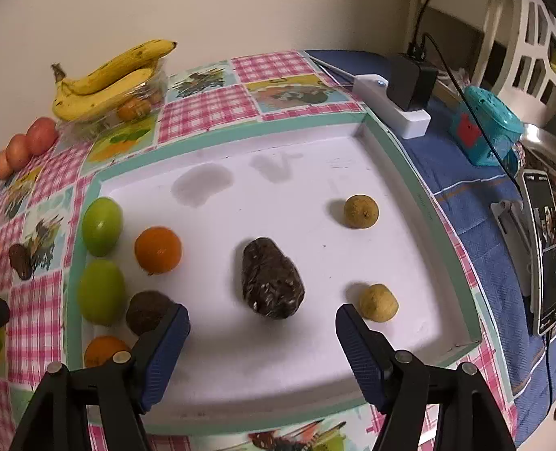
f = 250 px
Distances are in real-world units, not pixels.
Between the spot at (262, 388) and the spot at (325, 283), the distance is 8.3 cm.
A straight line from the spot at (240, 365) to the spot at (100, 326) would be 12.0 cm long.
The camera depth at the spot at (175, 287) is 16.7 cm.
